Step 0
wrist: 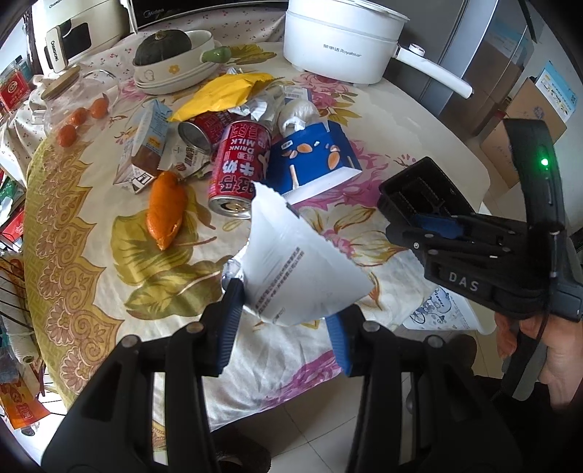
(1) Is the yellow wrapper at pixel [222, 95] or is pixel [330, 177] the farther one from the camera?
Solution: Pixel [330, 177]
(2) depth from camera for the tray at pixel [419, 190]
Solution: 24.0 centimetres
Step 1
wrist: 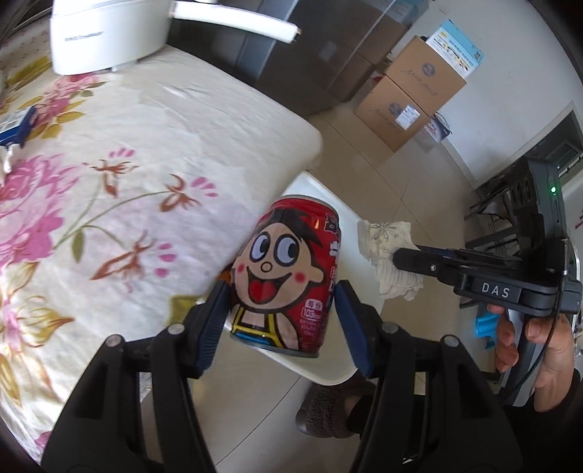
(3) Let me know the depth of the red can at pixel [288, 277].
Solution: 10.3 centimetres
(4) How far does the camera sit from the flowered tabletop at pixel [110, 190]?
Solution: 14.0 centimetres
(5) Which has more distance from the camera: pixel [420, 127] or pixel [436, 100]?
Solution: Pixel [420, 127]
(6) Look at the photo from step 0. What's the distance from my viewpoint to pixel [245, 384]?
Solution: 15.2 centimetres
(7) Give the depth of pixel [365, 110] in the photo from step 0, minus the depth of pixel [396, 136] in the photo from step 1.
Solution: -69.6 centimetres
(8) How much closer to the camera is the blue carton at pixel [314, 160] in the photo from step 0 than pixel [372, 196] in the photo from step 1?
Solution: 59.8 centimetres
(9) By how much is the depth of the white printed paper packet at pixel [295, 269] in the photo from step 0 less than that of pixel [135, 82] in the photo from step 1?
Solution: 11.6 centimetres
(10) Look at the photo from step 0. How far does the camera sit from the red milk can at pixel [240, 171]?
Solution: 17.8 centimetres
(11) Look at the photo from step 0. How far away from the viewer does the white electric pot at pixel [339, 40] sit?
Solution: 25.6 centimetres
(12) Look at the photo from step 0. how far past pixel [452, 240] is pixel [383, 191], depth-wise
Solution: 8.7 centimetres
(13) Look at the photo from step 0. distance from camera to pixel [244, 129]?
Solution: 19.1 centimetres
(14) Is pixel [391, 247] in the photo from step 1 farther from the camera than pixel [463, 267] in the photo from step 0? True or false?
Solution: True
